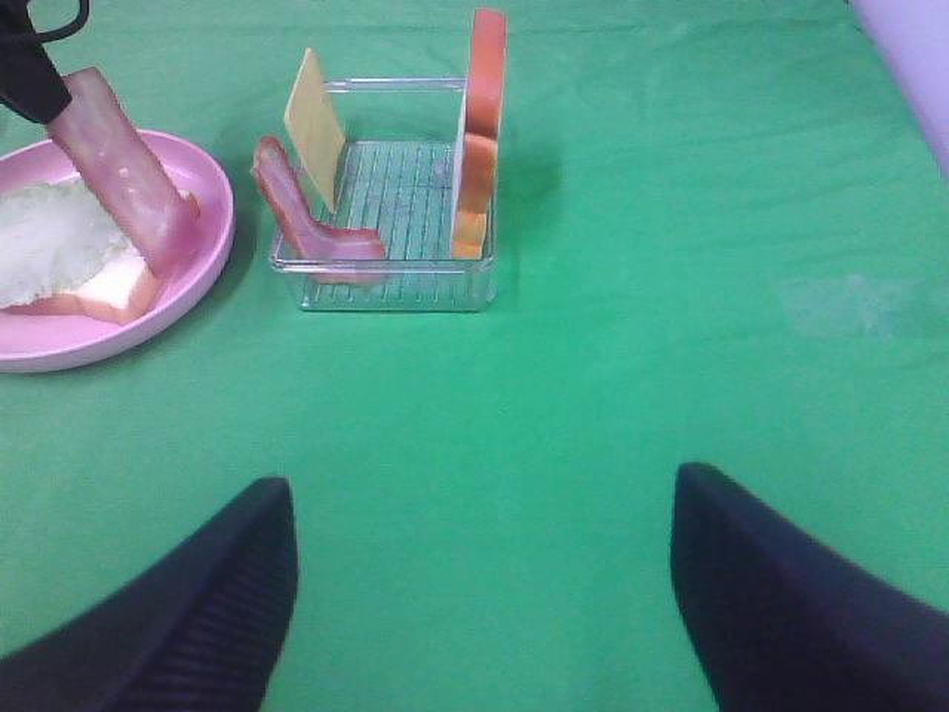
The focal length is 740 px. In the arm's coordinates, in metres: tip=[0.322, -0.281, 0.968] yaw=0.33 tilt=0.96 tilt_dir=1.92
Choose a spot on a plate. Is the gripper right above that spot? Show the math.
Plate: at (34, 341)
Going straight down, the gripper lands: below the image
Gap right in the image: about -0.264 m
Gap up in the image: about 0.208 m
Image right, in the arm's axes = (cos(yaw), sin(yaw)) = (cos(0.33), sin(0.33)) = (0.946, 0.324)
Image up, in the arm's axes = (-sin(yaw), cos(yaw)) = (-0.324, 0.946)
Move = gap right * image right + gap up * image up = -0.264 * (0.946, 0.324) + 0.208 * (-0.324, 0.946) = (-0.317, 0.111) m
Target = tip + move = (0.322, -0.281) + (-0.317, 0.111) = (0.005, -0.170) m
Distance to move = sqrt((-0.317)^2 + 0.111^2) = 0.336 m
Lined up (within 0.02 m)? 0.336 >= 0.02, so no
